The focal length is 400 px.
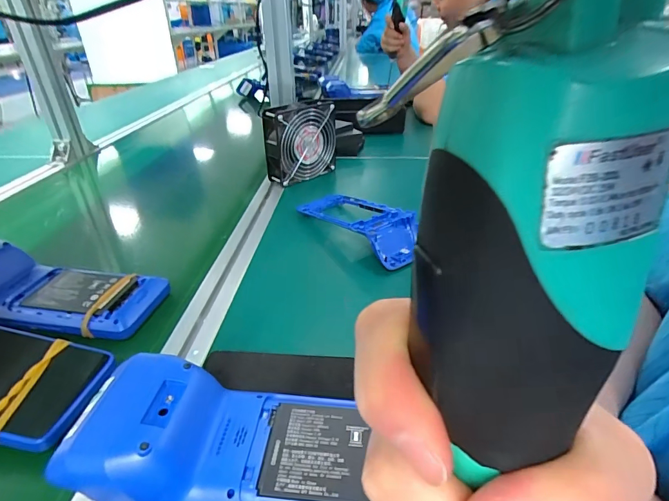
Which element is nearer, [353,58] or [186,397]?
[186,397]

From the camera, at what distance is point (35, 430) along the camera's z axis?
1.646 feet

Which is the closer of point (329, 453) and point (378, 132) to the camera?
point (329, 453)

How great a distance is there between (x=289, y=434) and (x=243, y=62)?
218.9cm

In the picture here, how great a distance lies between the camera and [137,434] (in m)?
0.208

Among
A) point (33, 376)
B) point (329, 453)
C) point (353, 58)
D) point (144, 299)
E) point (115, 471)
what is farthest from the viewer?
point (353, 58)

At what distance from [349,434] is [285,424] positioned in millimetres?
40

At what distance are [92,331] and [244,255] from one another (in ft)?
0.561

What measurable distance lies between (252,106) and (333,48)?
1.137m

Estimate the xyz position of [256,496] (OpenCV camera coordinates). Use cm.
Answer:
(-4.2, 13.2, 21.2)

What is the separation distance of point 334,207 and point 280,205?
0.268 ft

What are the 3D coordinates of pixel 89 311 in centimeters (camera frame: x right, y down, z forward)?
(-22.1, 5.6, 35.8)

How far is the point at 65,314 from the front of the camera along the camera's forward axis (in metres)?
0.359

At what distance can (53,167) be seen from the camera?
0.718 m

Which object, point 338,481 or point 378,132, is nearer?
point 338,481

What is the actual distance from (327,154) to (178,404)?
0.502 meters

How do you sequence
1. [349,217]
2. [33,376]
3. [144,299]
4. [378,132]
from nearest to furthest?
[33,376]
[144,299]
[349,217]
[378,132]

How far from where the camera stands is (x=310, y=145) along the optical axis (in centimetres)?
62.8

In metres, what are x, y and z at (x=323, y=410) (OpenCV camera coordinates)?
(-0.007, 0.104, 0.256)

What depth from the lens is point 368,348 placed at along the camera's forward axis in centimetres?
9.5

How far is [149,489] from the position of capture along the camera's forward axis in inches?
7.96

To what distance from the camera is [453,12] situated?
0.988m

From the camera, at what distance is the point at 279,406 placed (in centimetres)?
25.9
